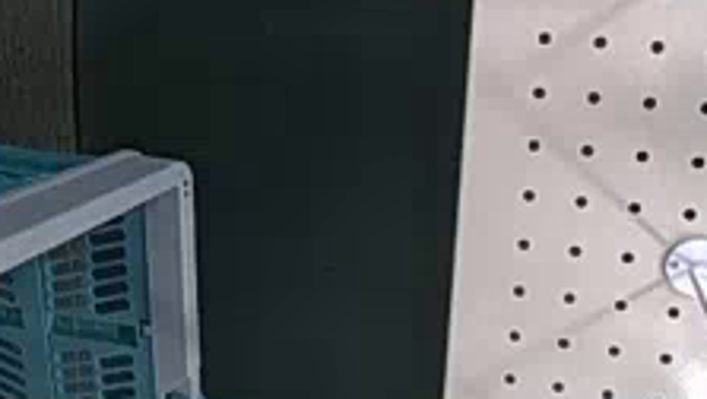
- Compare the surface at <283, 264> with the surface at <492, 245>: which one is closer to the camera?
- The surface at <492, 245> is nearer the lens.
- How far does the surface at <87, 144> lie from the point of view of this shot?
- Estimated at 18.9 inches.
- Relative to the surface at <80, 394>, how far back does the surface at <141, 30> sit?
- My estimate is 2.9 inches.
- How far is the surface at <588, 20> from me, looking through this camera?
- Looks like 13.5 inches.
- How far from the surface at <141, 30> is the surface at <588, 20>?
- That's roughly 10.8 inches.
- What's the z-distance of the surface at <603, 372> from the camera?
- Roughly 15.4 inches from the viewpoint.
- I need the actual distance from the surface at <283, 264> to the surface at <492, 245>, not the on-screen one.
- It's about 5.6 inches.
